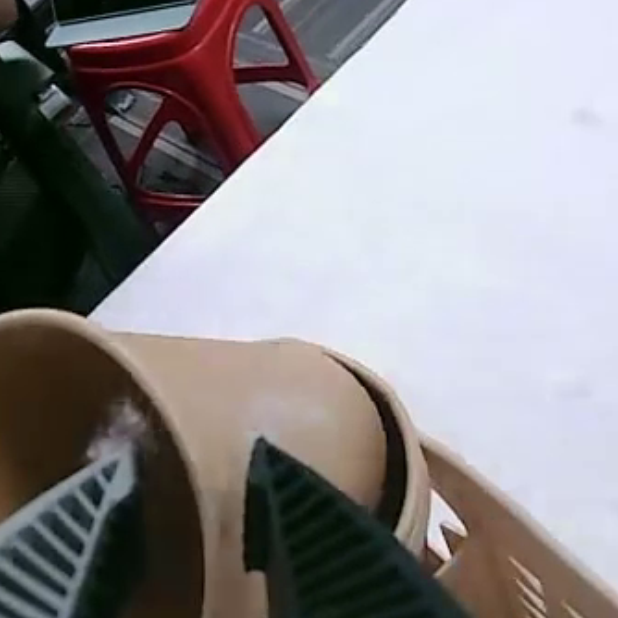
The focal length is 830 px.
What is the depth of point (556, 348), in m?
0.370
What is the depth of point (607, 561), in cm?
31.5
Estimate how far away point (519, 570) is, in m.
0.203
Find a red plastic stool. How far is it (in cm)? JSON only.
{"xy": [184, 63], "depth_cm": 120.2}
